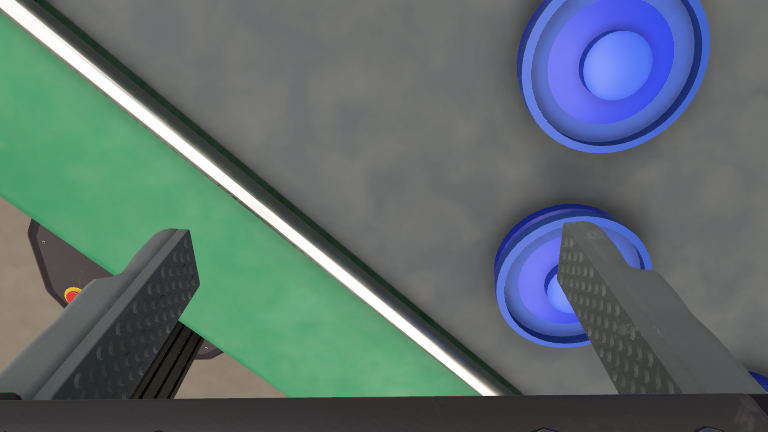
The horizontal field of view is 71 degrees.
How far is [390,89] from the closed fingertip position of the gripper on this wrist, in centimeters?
26.7

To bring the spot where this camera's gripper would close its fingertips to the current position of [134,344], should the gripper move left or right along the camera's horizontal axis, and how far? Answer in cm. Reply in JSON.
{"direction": "left", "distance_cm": 5.6}

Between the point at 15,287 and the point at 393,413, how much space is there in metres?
1.680

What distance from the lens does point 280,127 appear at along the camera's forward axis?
422 millimetres

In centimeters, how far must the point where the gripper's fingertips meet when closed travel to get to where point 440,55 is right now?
27.1

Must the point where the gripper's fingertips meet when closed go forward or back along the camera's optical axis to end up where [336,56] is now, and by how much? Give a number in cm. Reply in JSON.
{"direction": "forward", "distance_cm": 23.5}

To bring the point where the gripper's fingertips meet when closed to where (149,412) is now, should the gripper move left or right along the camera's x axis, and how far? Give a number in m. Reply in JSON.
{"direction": "left", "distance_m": 0.030}

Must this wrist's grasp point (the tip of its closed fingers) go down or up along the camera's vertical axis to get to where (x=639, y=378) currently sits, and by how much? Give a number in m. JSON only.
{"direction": "down", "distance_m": 0.022}

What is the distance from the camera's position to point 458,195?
0.443 metres

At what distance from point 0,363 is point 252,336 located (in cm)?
144.0

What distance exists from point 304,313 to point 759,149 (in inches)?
16.03

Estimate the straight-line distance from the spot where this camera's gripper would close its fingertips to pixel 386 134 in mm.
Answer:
270

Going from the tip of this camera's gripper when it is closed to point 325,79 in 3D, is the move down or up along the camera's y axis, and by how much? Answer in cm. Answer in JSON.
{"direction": "up", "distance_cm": 11.5}

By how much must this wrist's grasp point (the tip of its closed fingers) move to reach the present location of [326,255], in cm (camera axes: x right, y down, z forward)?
(-4.6, 2.1, 28.3)

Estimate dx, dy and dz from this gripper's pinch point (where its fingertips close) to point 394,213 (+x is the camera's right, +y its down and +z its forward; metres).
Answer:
(0.011, -0.014, 0.287)

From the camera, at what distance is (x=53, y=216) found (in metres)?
0.467

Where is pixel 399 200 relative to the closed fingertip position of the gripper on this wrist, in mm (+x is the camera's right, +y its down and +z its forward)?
(15, -25, 282)

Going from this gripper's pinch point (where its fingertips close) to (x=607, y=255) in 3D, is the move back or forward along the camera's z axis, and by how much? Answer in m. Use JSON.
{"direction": "back", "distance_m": 0.026}

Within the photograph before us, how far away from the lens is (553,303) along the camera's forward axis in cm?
43.8

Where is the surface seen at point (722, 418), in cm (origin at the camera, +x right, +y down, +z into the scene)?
(4.4, 2.6, 7.0)
